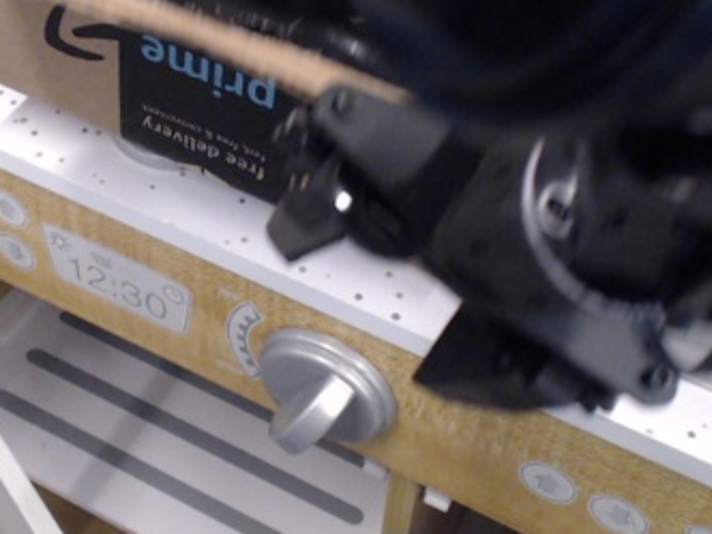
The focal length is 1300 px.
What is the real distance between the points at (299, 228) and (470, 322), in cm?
6.6
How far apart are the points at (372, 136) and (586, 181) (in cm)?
5.6
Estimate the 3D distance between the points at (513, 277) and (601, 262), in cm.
3.9
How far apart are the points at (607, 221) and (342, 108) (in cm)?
7.0
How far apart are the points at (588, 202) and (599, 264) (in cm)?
1.2
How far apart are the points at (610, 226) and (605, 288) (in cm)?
1.6
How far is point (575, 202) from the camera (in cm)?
23.4
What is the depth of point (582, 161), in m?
0.235
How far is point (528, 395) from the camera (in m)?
0.296
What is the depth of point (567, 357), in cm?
28.1
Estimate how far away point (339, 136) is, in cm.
27.2
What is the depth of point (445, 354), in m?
0.338
